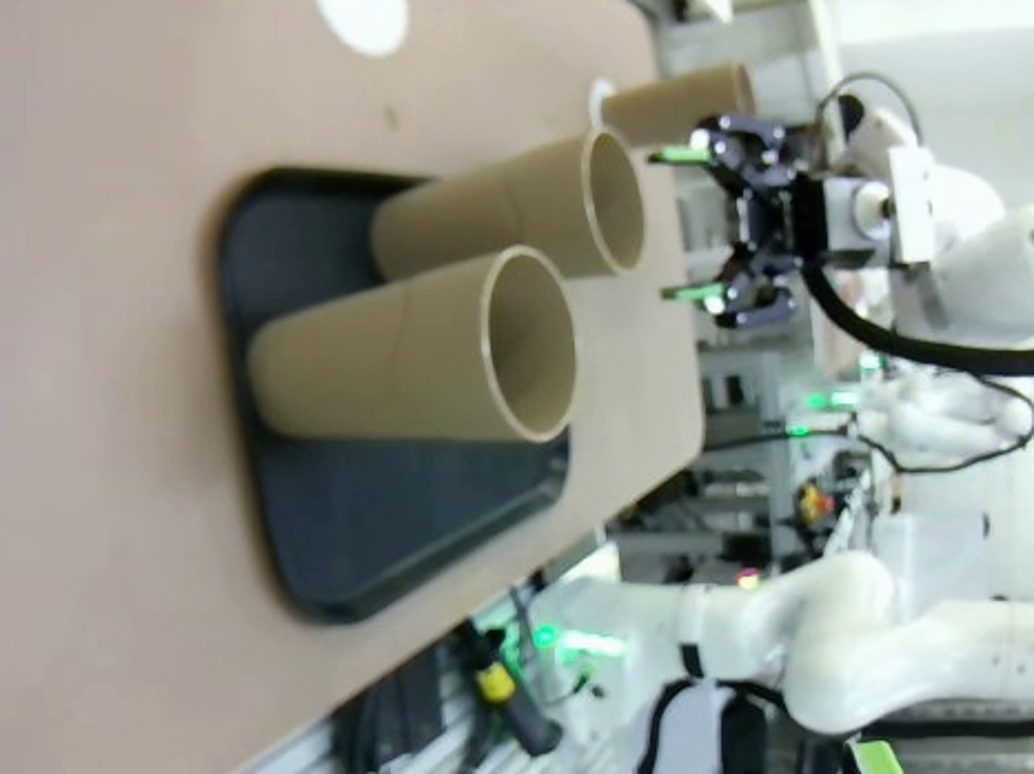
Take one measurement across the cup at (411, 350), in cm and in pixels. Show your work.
Physical span ~ 7.3 cm
Opposite edges: (392, 284), (436, 437)
Apparent span = sqrt((436 - 392)**2 + (437 - 284)**2) = 159 px
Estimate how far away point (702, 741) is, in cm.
238.5
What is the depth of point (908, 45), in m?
3.296
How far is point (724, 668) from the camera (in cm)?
90.2
